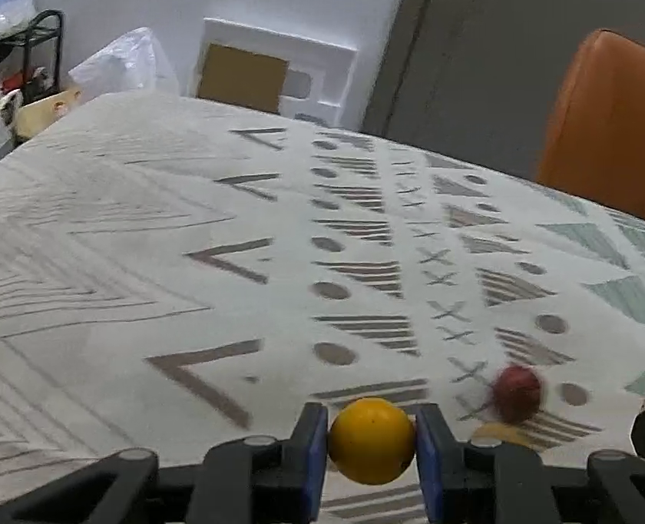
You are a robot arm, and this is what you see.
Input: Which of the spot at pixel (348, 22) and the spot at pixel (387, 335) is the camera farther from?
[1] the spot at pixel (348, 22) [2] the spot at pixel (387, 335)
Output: [1] the spot at pixel (348, 22)
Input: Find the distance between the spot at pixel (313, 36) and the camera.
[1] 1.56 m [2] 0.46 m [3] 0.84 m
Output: [1] 1.56 m
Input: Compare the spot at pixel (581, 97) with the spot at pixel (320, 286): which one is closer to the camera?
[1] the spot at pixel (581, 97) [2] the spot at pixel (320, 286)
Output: [2] the spot at pixel (320, 286)
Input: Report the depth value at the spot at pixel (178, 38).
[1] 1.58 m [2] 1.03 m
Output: [1] 1.58 m
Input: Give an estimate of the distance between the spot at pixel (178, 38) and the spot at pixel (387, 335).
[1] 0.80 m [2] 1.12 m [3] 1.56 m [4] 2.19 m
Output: [3] 1.56 m
